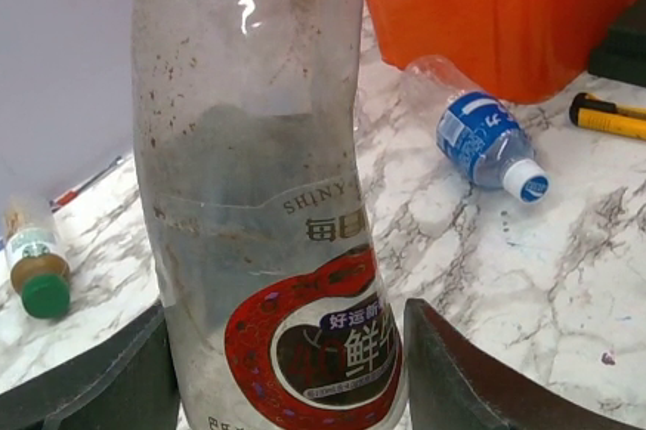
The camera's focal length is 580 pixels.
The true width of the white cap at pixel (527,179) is 3.5 centimeters.
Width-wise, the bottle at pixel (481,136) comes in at 6.2 centimeters.
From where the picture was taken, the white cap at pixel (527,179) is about 45.4 centimeters away.
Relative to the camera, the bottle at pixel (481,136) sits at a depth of 48.5 centimeters.
